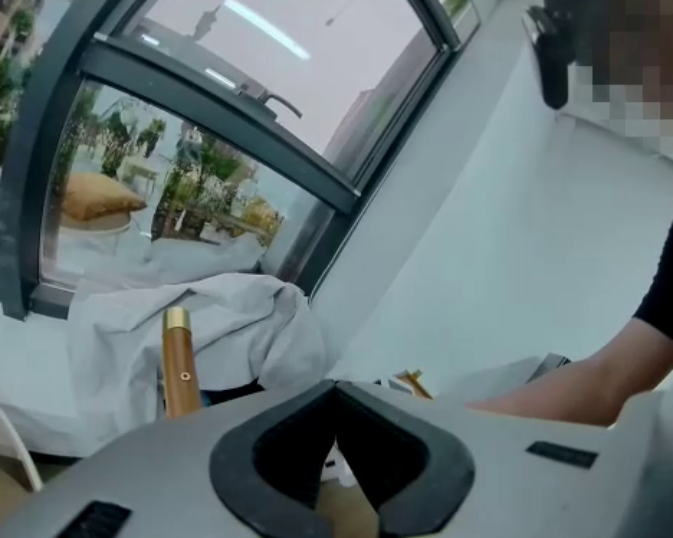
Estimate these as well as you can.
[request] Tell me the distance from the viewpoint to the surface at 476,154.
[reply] 543 mm
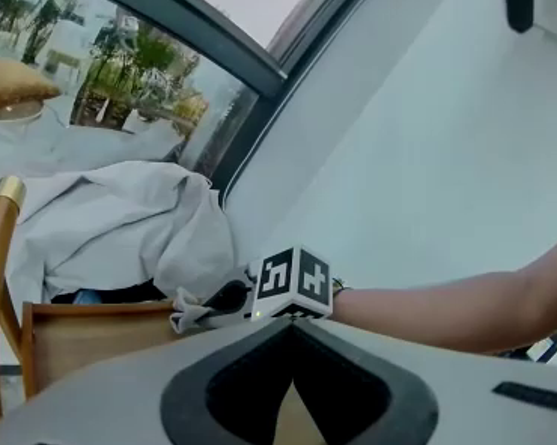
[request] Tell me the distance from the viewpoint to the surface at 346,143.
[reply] 521 mm
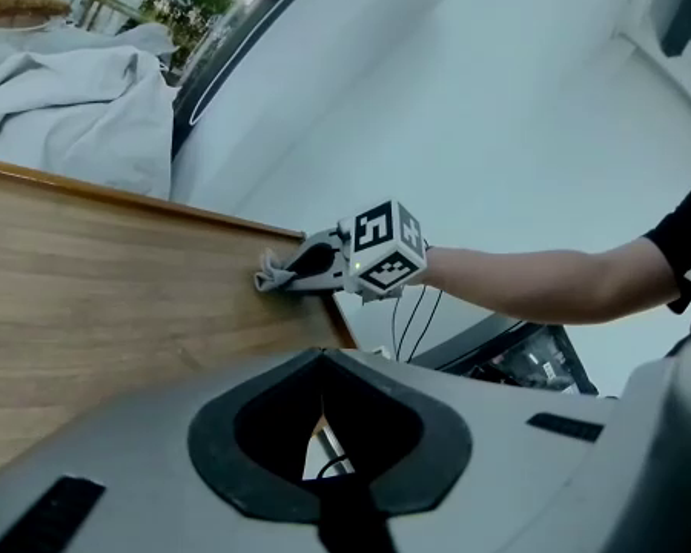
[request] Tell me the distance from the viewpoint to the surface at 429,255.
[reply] 299 mm
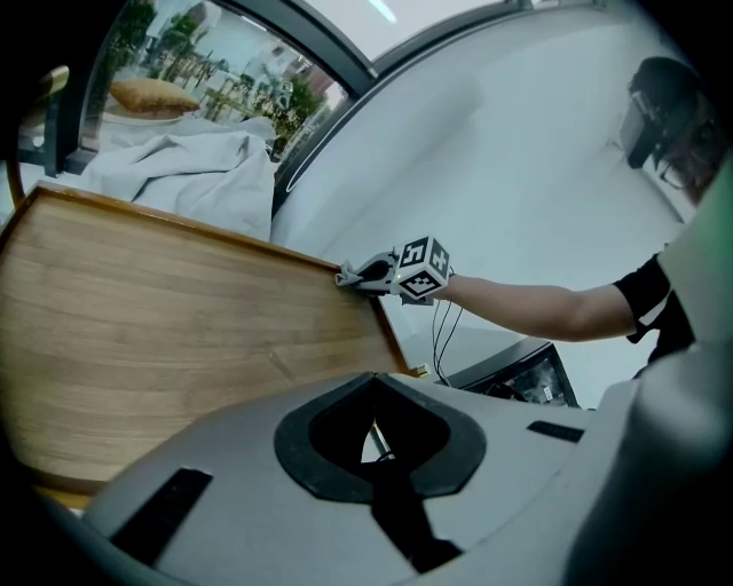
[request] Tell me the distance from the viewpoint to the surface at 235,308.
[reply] 176 mm
